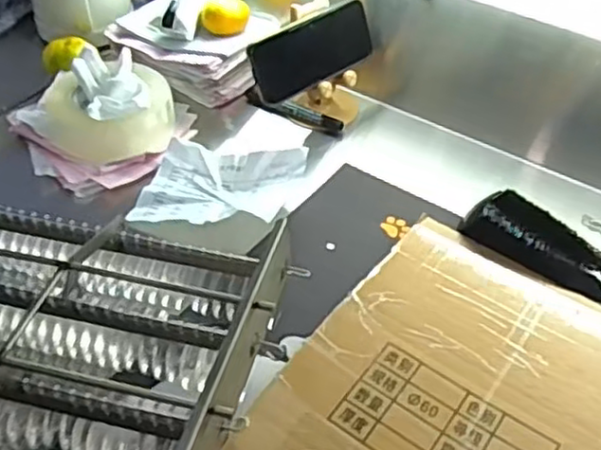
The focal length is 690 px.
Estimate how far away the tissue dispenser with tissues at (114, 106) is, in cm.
79.4
